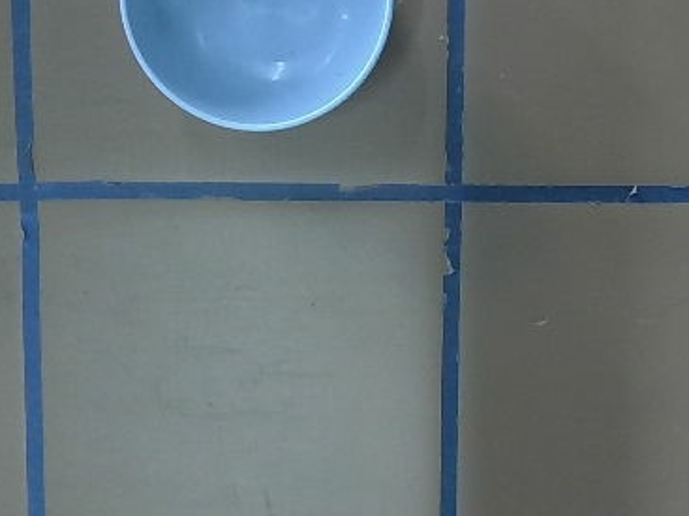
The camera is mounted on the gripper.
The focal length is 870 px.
pixel (x=89, y=396) distance from viewpoint: 0.518 metres
pixel (x=590, y=158) distance to camera: 0.477 metres
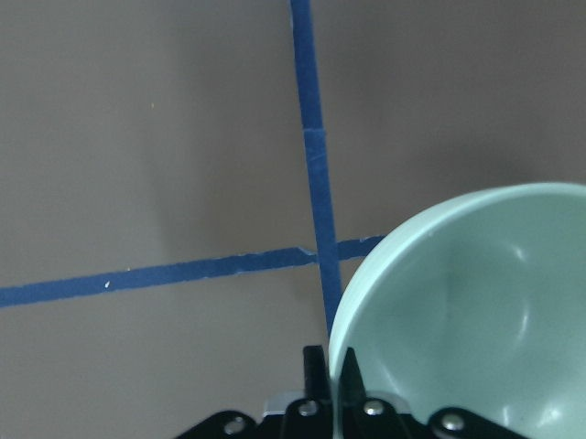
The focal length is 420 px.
pixel (x=266, y=37) distance from viewpoint: 0.193 metres
pixel (x=123, y=247) distance to camera: 0.204 metres
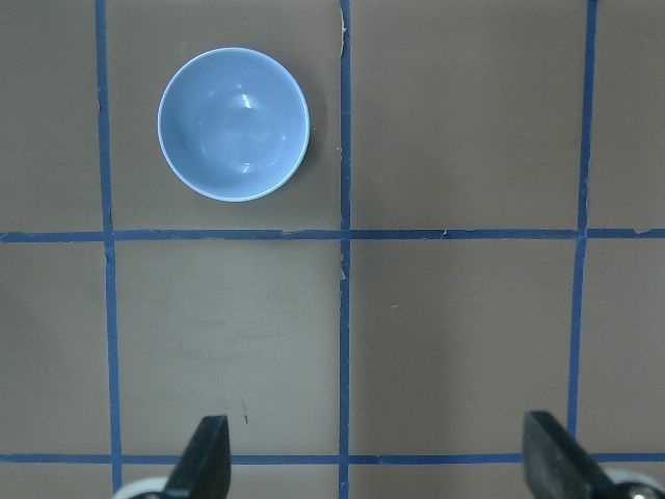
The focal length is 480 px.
pixel (x=165, y=421) distance from viewpoint: 0.506 metres
pixel (x=594, y=231) distance to camera: 0.489 metres
